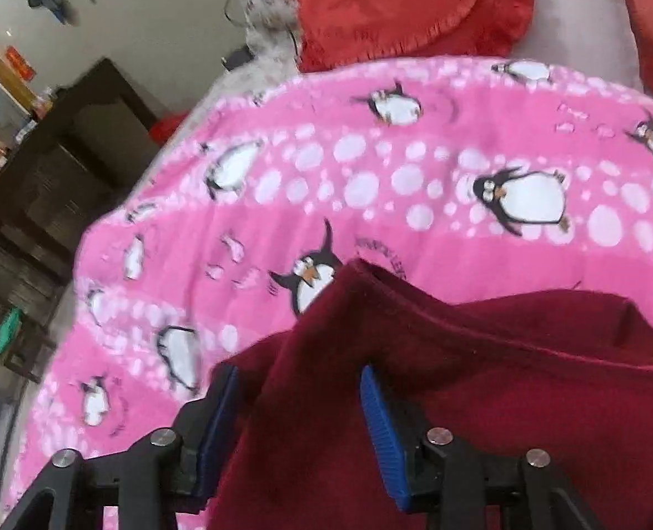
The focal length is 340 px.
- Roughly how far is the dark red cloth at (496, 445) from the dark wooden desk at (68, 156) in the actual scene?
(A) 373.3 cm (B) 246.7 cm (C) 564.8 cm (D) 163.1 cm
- B
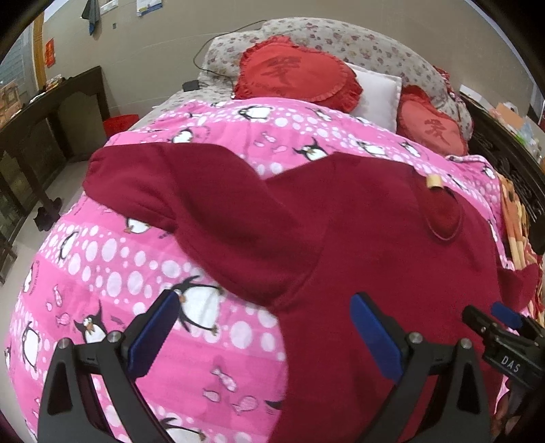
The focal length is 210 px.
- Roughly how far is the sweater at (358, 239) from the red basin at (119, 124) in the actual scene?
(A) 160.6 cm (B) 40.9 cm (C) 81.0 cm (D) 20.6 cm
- A
